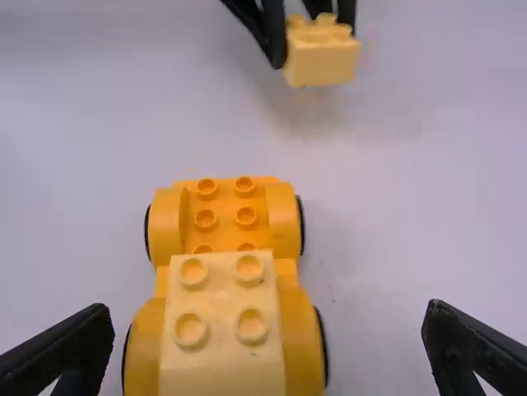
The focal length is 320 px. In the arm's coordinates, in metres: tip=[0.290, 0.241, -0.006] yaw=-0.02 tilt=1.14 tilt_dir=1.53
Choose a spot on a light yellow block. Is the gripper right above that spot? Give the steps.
Light yellow block: pixel (220, 342)
Going straight down, the gripper lands at: (266, 320)
Gap right in the picture: about -0.013 m
Gap up in the picture: about -0.007 m
Picture right, in the arm's axes = (cos(yaw), sin(yaw)) = (cos(-0.02), sin(-0.02)) = (1.000, -0.020)
Picture up, in the arm's axes = (-sin(yaw), cos(yaw)) = (0.020, 1.000)
Move = gap right * picture right + gap up * picture up = -0.013 * (1.000, -0.020) + (-0.007) * (0.020, 1.000) = (-0.013, -0.007) m
Target = tip + move = (0.290, 0.241) + (-0.013, -0.007) = (0.277, 0.234) m
Length of the move = sqrt((-0.013)^2 + (-0.007)^2) = 0.015 m
Lined up (within 0.02 m)? 0.015 < 0.02, so yes
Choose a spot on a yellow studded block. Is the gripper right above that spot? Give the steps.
Yellow studded block: pixel (323, 49)
Going straight down, the gripper lands at: (266, 320)
Gap right in the picture: about 0.026 m
Gap up in the picture: about 0.116 m
Picture right, in the arm's axes = (cos(yaw), sin(yaw)) = (cos(-0.02), sin(-0.02)) = (1.000, -0.020)
Picture up, in the arm's axes = (-sin(yaw), cos(yaw)) = (0.020, 1.000)
Move = gap right * picture right + gap up * picture up = 0.026 * (1.000, -0.020) + 0.116 * (0.020, 1.000) = (0.028, 0.115) m
Target = tip + move = (0.290, 0.241) + (0.028, 0.115) = (0.318, 0.356) m
Length of the move = sqrt(0.028^2 + 0.115^2) = 0.118 m
Lined up (within 0.02 m)? 0.118 >= 0.02, so no
